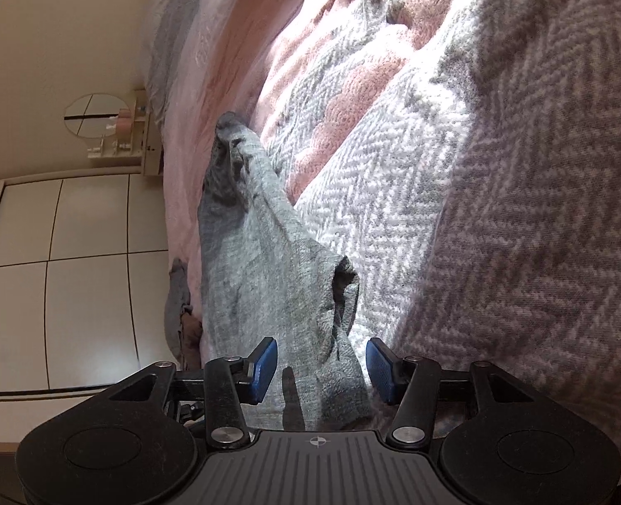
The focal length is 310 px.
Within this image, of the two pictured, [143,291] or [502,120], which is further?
[143,291]

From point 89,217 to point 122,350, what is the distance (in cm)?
106.7

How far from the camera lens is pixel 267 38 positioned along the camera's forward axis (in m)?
0.324

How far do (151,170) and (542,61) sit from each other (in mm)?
2473

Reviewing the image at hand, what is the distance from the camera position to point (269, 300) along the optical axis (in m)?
0.225

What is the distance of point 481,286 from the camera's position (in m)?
0.087

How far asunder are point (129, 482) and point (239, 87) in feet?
1.588

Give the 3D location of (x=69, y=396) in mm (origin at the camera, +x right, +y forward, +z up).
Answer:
(-1424, 1240, -810)

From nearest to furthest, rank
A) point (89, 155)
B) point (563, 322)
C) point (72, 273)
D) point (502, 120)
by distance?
1. point (563, 322)
2. point (502, 120)
3. point (72, 273)
4. point (89, 155)

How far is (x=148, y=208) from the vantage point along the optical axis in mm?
2219

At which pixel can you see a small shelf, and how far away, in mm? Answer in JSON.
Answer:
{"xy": [124, 137], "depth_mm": 1952}

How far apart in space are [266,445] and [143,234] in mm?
2380

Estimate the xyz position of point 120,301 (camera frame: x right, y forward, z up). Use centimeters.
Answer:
(-124.3, 171.1, -30.1)

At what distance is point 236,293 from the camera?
30.9 centimetres

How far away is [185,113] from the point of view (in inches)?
30.62

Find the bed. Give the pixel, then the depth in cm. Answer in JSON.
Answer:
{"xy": [504, 191], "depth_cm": 8.7}

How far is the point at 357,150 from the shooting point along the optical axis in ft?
0.529

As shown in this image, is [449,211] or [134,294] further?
[134,294]

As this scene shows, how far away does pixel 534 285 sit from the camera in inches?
2.87
